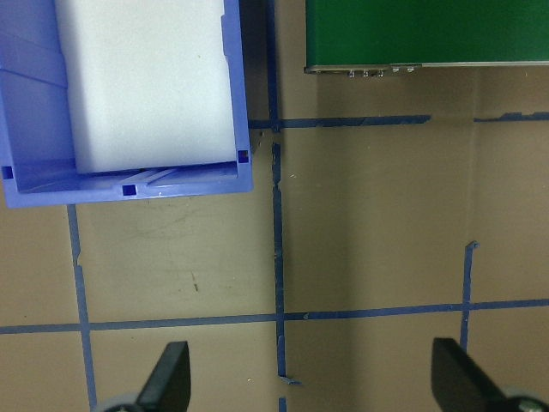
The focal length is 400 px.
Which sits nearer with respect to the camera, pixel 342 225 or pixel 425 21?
pixel 425 21

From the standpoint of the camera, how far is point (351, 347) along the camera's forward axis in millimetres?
515

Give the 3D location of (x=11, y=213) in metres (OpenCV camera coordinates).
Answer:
(-0.311, 0.008, 0.462)

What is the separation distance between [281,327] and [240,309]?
0.058 m

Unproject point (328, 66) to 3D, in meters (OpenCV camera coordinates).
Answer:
(0.049, -0.133, 0.378)

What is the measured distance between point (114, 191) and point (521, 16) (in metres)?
0.410

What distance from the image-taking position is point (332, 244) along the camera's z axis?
48.7 cm

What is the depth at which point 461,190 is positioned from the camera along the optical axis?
0.480m

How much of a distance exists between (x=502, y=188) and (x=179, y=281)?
1.343 feet

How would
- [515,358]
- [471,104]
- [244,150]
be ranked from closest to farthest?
[244,150], [471,104], [515,358]

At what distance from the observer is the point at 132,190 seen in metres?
0.337

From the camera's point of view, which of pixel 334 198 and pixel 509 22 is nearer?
pixel 509 22

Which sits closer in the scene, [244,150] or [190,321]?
[244,150]

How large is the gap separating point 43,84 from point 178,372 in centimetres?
36.2

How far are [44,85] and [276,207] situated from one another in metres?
0.269

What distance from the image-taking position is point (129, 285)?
1.595 ft

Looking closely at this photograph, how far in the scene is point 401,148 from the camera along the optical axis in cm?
46.6

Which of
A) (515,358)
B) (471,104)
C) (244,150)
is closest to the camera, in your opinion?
(244,150)

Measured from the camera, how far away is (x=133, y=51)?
41.6 centimetres

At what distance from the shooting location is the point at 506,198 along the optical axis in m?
0.484

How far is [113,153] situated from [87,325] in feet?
0.732

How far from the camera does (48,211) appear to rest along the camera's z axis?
0.464 m

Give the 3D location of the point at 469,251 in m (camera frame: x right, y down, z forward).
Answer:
(0.239, 0.056, 0.496)
